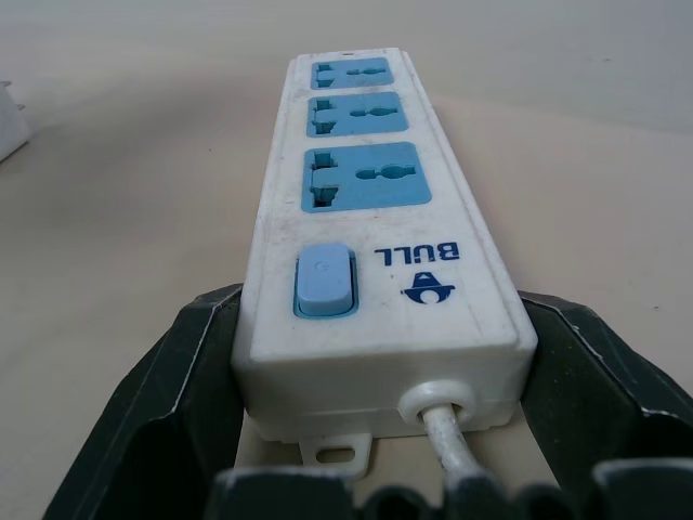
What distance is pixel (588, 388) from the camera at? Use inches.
roughly 2.6 inches
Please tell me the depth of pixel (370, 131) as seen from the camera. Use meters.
roughly 0.136 meters
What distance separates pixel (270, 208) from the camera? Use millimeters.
roughly 109 millimeters
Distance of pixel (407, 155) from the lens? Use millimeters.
roughly 123 millimeters
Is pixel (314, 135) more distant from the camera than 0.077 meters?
yes
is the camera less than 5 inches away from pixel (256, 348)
yes
